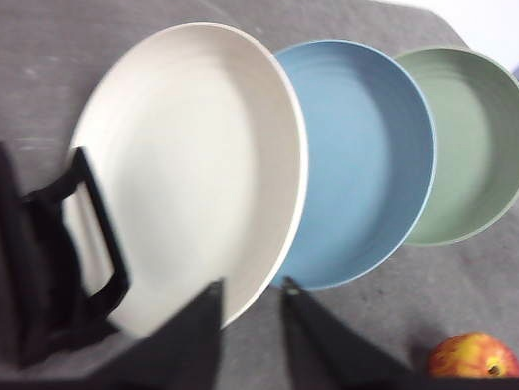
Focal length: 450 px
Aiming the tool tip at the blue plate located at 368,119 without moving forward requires 93 millimetres to the right and 5 millimetres up.
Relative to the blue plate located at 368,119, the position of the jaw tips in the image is lower.
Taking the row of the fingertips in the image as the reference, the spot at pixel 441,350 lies below it.
